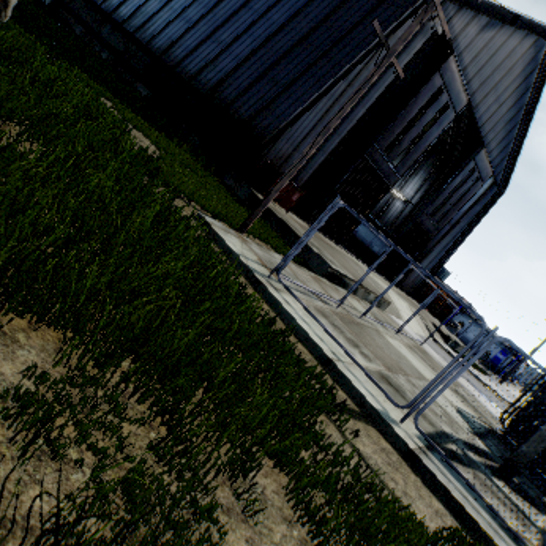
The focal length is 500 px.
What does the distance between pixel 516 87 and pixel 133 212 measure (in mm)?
30302

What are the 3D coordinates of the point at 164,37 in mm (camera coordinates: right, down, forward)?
(-5414, -11749, 24417)

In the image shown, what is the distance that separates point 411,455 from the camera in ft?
25.8

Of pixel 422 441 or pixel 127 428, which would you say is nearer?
pixel 127 428

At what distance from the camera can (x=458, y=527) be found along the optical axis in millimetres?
6556

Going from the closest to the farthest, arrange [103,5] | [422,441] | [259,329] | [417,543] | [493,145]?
[417,543]
[259,329]
[422,441]
[103,5]
[493,145]

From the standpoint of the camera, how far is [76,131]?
798 cm

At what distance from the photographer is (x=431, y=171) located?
42.9 metres

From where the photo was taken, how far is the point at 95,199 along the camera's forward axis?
20.3 feet

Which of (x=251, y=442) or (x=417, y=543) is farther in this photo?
(x=417, y=543)

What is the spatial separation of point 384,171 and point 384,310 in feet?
27.8

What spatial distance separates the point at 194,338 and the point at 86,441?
84.9 inches

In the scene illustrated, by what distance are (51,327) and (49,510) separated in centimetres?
167

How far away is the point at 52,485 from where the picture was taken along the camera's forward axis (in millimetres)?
2768

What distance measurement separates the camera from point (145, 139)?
15311 millimetres

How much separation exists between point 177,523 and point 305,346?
5955 mm

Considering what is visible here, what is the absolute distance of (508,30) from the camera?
84.6ft

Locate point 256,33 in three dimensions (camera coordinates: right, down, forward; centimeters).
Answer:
(-78, -1076, 2228)

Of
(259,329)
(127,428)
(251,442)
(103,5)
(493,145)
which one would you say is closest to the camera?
(127,428)

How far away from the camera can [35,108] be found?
7969 millimetres

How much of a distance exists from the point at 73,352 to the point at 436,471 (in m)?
6.09

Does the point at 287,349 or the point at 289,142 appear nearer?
the point at 287,349

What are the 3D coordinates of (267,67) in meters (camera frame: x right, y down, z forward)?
(-0.27, -8.80, 21.23)
